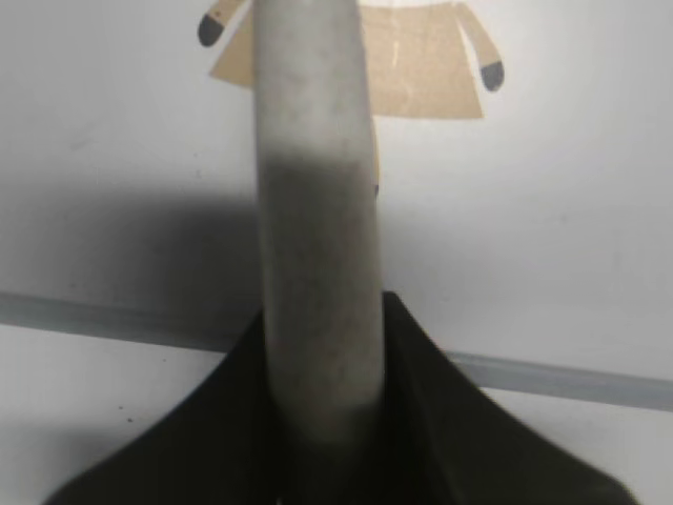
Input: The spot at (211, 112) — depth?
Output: Around 12 cm.
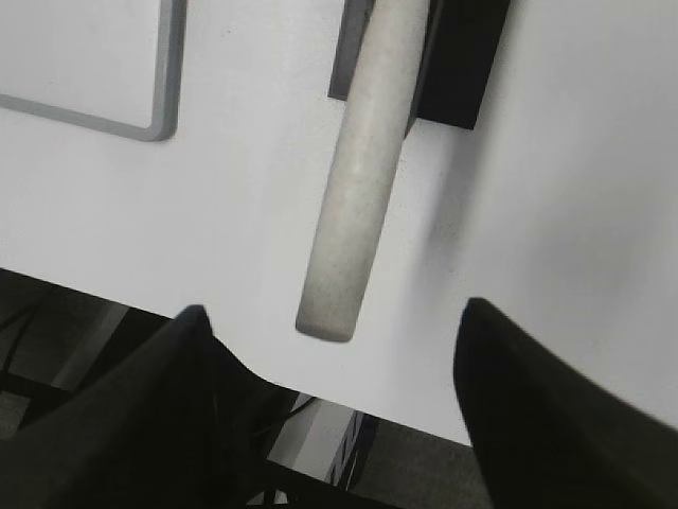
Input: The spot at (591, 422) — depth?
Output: Around 7 cm.
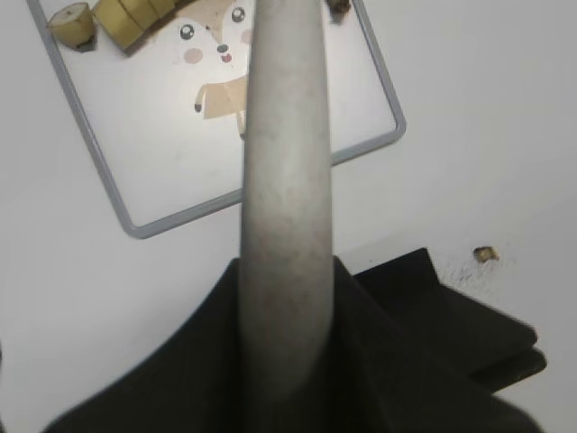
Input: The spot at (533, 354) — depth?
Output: Around 23 cm.
